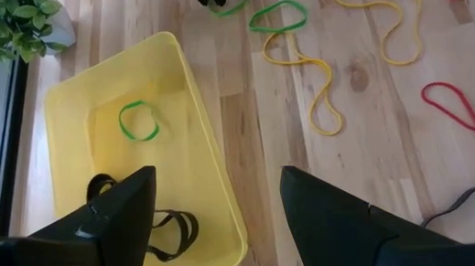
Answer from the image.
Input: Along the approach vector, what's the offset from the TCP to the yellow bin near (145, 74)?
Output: The yellow bin near (145, 74) is 29.6 cm ahead.
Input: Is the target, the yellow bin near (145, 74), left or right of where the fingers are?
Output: The yellow bin near (145, 74)? left.
